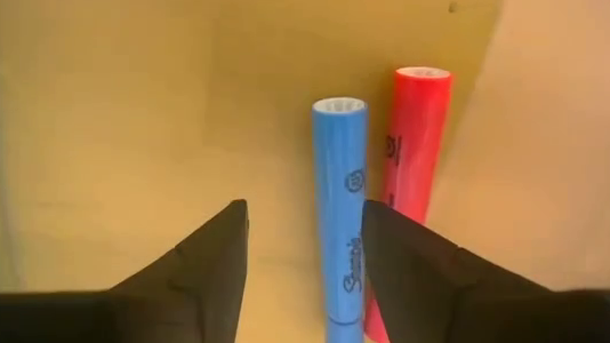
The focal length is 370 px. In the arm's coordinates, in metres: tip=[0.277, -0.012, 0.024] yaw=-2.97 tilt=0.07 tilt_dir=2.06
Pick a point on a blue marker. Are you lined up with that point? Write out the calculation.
Blue marker: at (339, 112)
Where the gripper would land: (296, 162)
Error right in the image ≈ 0.012 m
Error up in the image ≈ 0.025 m
Image right, in the arm's axes = (cos(yaw), sin(yaw)) = (cos(-2.97), sin(-2.97)) = (-0.985, -0.171)
Image up, in the arm's axes = (-sin(yaw), cos(yaw)) = (0.171, -0.985)
Move = error right * image right + error up * image up = 0.012 * (-0.985, -0.171) + 0.025 * (0.171, -0.985) = (-0.008, -0.027) m
New position = tip + move = (0.277, -0.012) + (-0.008, -0.027) = (0.269, -0.039) m
Distance to move = sqrt((-0.008)^2 + (-0.027)^2) = 0.028 m
Lined up (within 0.02 m)? 0.028 >= 0.02, so no
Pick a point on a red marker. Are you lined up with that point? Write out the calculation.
Red marker: at (420, 100)
Where the gripper would land: (296, 162)
Error right in the image ≈ 0.038 m
Error up in the image ≈ 0.029 m
Image right, in the arm's axes = (cos(yaw), sin(yaw)) = (cos(-2.97), sin(-2.97)) = (-0.985, -0.171)
Image up, in the arm's axes = (-sin(yaw), cos(yaw)) = (0.171, -0.985)
Move = error right * image right + error up * image up = 0.038 * (-0.985, -0.171) + 0.029 * (0.171, -0.985) = (-0.032, -0.035) m
New position = tip + move = (0.277, -0.012) + (-0.032, -0.035) = (0.245, -0.047) m
Distance to move = sqrt((-0.032)^2 + (-0.035)^2) = 0.047 m
Lined up (within 0.02 m)? 0.047 >= 0.02, so no
